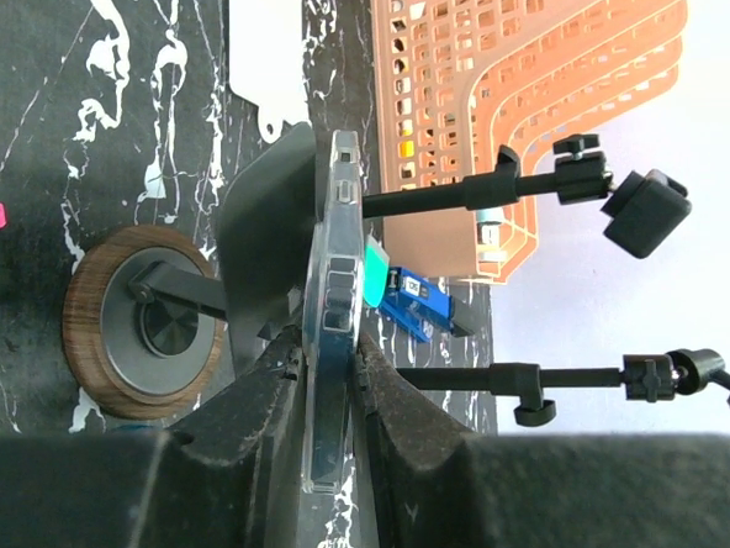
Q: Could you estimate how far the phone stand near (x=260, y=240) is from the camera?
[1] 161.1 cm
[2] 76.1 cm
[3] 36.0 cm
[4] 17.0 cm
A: [4]
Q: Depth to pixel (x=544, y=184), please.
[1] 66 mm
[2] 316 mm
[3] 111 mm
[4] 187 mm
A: [2]
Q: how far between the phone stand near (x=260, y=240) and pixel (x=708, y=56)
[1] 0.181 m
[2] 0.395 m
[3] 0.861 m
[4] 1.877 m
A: [3]
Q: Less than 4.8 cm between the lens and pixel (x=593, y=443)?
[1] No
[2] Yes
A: [2]
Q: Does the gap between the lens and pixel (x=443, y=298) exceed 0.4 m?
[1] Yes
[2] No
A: [1]
